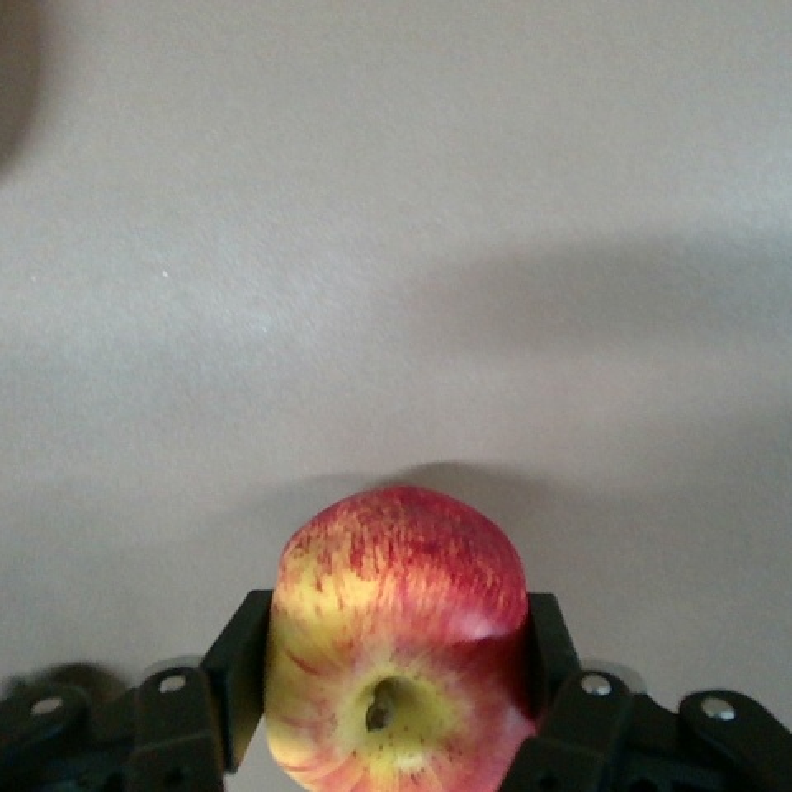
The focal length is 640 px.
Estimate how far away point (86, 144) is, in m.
0.19
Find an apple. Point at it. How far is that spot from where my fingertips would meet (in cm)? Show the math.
Where the fingertips would meet: pixel (400, 644), depth ≈ 16.4 cm
Apple: pixel (396, 683), depth ≈ 13.8 cm
Forward = object depth − fingertip depth = 13.8 − 16.4 = -2.6 cm
Right of the fingertips ≈ 0.1 cm
Down from the fingertips ≈ -0.1 cm
Total distance = √(forward² + right² + down²) = √((-2.6)² + 0.1² + (-0.1)²) = 2.6 cm
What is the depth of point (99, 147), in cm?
19.0
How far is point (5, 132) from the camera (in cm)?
19.1
